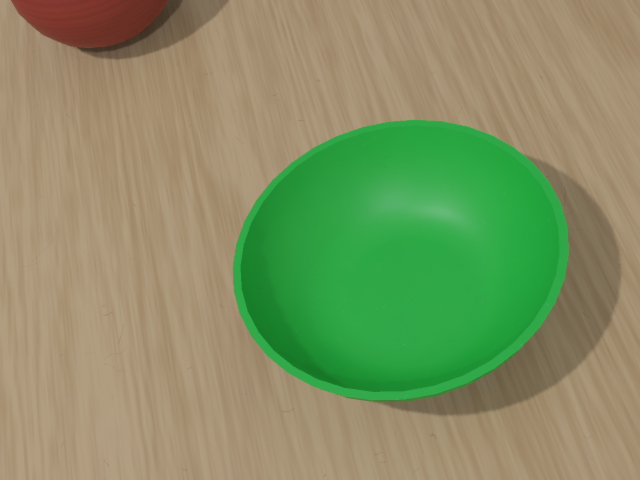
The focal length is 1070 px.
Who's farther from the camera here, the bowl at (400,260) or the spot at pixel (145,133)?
the spot at pixel (145,133)
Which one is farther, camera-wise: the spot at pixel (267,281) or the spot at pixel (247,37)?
the spot at pixel (247,37)
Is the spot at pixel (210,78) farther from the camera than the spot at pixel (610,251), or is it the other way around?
the spot at pixel (210,78)
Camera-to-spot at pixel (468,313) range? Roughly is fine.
39 cm
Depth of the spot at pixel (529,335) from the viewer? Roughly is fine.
35 cm
